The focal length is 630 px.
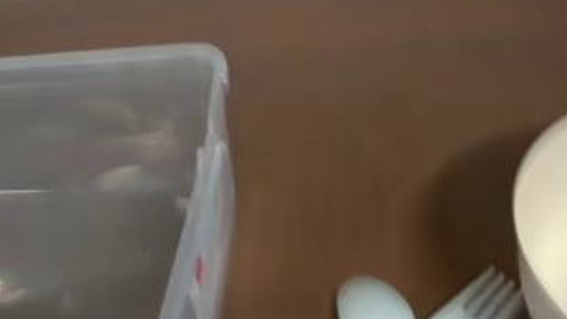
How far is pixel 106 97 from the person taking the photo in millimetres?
344

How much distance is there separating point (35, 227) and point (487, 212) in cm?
26.6

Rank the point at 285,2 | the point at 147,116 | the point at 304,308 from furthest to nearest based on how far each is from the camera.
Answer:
1. the point at 285,2
2. the point at 147,116
3. the point at 304,308

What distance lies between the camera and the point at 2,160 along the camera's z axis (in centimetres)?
38.5

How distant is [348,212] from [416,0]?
23.4 centimetres

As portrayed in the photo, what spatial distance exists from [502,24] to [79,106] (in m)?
0.315

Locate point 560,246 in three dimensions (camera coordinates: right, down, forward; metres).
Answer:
(0.134, 0.043, 0.323)

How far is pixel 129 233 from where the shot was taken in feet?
1.200

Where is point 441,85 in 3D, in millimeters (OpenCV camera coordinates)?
(104, -50, 436)

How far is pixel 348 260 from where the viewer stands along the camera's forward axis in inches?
13.29

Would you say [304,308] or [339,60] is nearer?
[304,308]

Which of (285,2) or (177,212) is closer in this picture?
(177,212)

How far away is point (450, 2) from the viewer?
1.676 ft

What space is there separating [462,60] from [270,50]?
0.140m

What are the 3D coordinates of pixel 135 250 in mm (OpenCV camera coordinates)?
(-87, 53, 356)

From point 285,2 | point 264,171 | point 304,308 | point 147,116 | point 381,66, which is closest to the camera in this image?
point 304,308

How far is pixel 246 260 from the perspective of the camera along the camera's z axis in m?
0.344

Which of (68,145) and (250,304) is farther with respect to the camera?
(68,145)

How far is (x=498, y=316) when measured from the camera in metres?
0.306

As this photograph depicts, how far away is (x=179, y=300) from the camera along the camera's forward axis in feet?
0.723

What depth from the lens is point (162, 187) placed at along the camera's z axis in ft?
1.273

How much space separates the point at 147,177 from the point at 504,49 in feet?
0.873

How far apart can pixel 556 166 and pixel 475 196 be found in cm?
6.4
